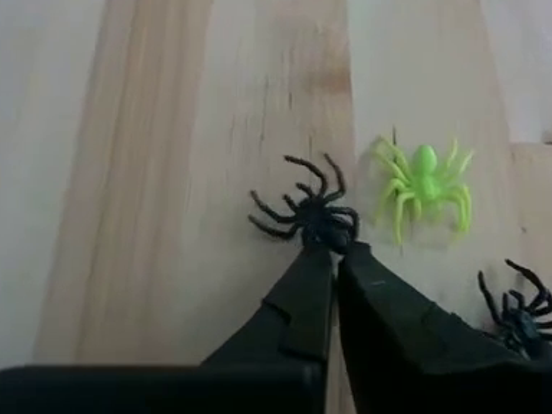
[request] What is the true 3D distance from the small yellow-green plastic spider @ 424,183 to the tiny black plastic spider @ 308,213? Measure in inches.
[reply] It's about 1.2 inches.
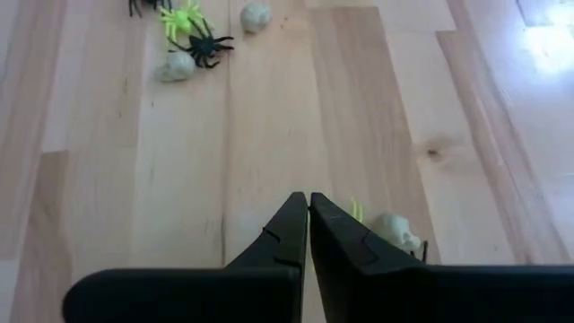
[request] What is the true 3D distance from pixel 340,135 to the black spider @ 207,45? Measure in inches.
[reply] It's about 3.3 inches.
